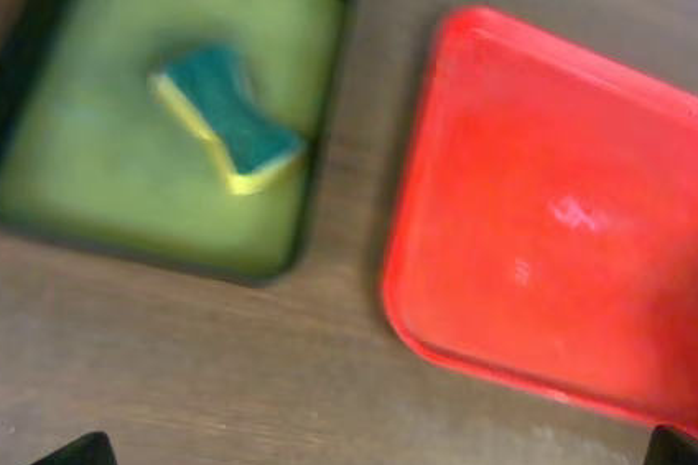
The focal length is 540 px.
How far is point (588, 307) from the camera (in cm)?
39.1
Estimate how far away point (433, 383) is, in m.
0.341
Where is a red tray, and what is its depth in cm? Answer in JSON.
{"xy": [623, 276], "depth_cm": 41.0}
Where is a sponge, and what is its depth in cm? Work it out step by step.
Location: (203, 89)
Edge pixels: (184, 58), (276, 179)
Apparent size = √((276 - 184)² + (179 - 58)²) = 152 px
Physical size ≈ 9.4 cm
Depth = focal length · physical size / apparent size = 540 · 9.4 / 152 = 33.4 cm
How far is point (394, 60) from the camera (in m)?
0.417
